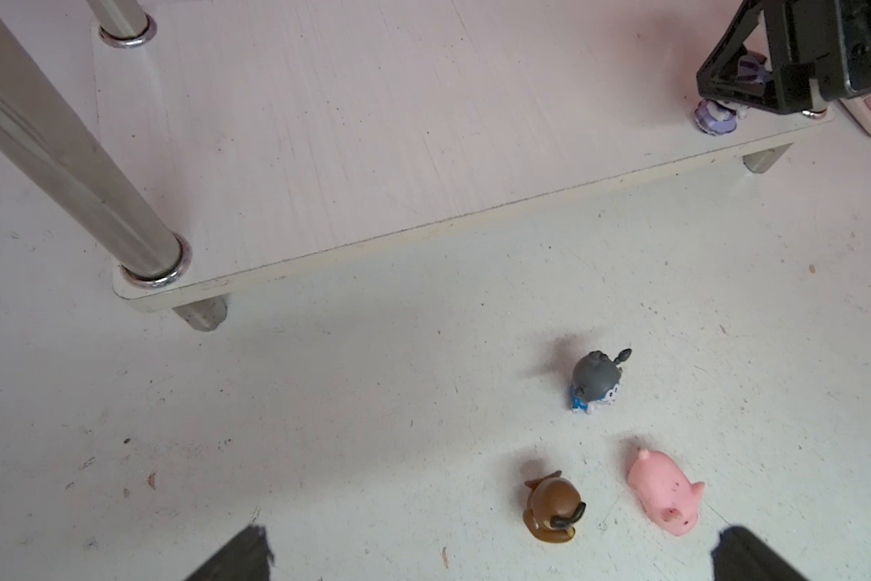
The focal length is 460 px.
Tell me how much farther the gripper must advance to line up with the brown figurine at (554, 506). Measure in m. 0.105
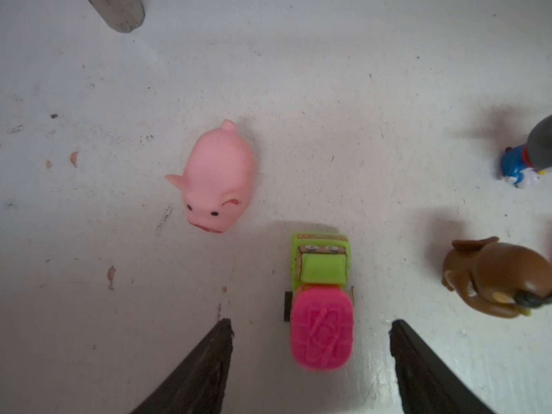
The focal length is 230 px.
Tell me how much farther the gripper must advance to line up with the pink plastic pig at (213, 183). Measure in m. 0.033
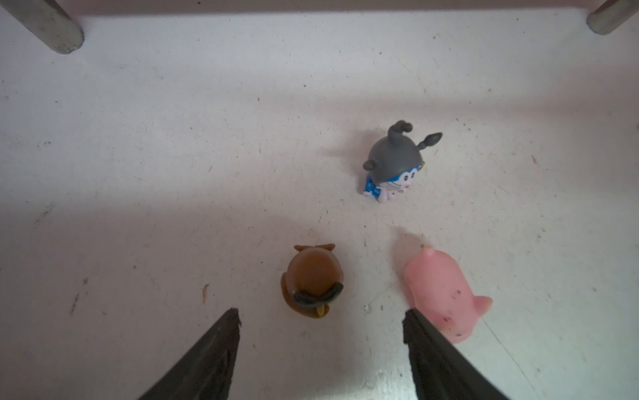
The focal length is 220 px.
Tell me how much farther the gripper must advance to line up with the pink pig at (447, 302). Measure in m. 0.017
